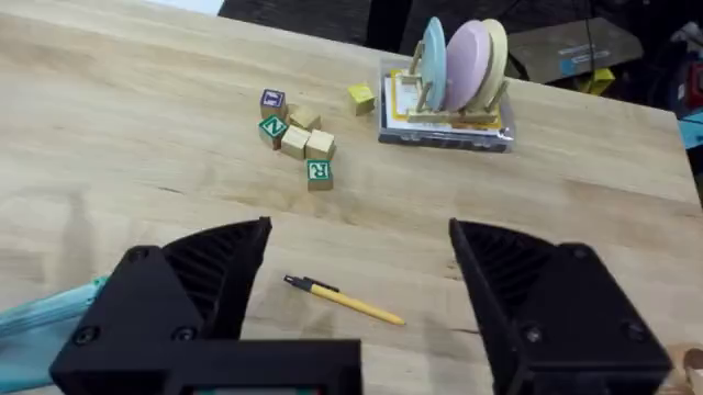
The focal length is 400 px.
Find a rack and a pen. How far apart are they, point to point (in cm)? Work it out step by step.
Rack: pixel (450, 116), depth ≈ 55.4 cm
Pen: pixel (345, 301), depth ≈ 46.0 cm
Gap in the image plane ≈ 27.0 cm
Depth gap = 55.4 − 46.0 = 9.4 cm
Total distance = √(gap in the image plane² + depth gap²) = √(27.0² + 9.4²) = 28.6 cm
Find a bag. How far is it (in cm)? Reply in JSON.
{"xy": [49, 311], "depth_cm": 34.4}
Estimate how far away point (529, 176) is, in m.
0.584
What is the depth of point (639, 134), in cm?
64.9
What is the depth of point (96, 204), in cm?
48.4
